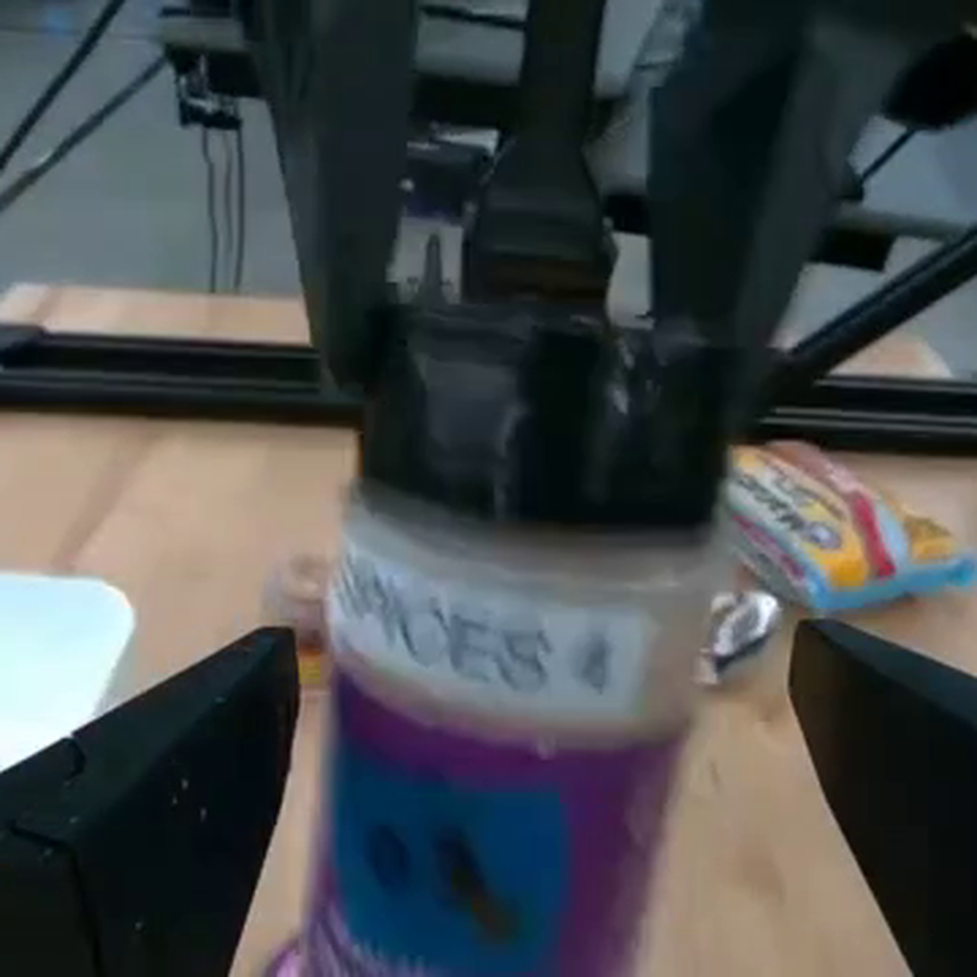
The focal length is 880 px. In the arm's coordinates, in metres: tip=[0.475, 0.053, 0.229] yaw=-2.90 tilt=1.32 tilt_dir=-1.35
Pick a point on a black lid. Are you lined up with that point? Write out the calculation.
Black lid: pixel (544, 411)
Going straight down, the gripper lands at: (538, 650)
Offset right in the picture ≈ -0.004 m
Offset up in the picture ≈ -0.004 m
Picture right, in the arm's axes = (cos(yaw), sin(yaw)) = (cos(-2.90), sin(-2.90)) = (-0.971, -0.239)
Picture up, in the arm's axes = (-sin(yaw), cos(yaw)) = (0.239, -0.971)
Move = offset right × picture right + offset up × picture up = -0.004 × (-0.971, -0.239) + (-0.004) × (0.239, -0.971) = (0.003, 0.005) m
Goal = tip + move = (0.475, 0.053) + (0.003, 0.005) = (0.478, 0.058) m
Length of the move = √(0.003² + 0.005²) = 0.006 m
Lined up (within 0.02 m)? 0.006 < 0.02, so yes
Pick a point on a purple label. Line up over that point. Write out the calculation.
Purple label: pixel (489, 837)
Going straight down, the gripper lands at: (538, 650)
Offset right in the picture ≈ -0.007 m
Offset up in the picture ≈ -0.023 m
Picture right, in the arm's axes = (cos(yaw), sin(yaw)) = (cos(-2.90), sin(-2.90)) = (-0.971, -0.239)
Picture up, in the arm's axes = (-sin(yaw), cos(yaw)) = (0.239, -0.971)
Move = offset right × picture right + offset up × picture up = -0.007 × (-0.971, -0.239) + (-0.023) × (0.239, -0.971) = (0.001, 0.024) m
Goal = tip + move = (0.475, 0.053) + (0.001, 0.024) = (0.476, 0.077) m
Length of the move = √(0.001² + 0.024²) = 0.024 m
Lined up already (within 0.02 m)? 0.024 ≥ 0.02, so no
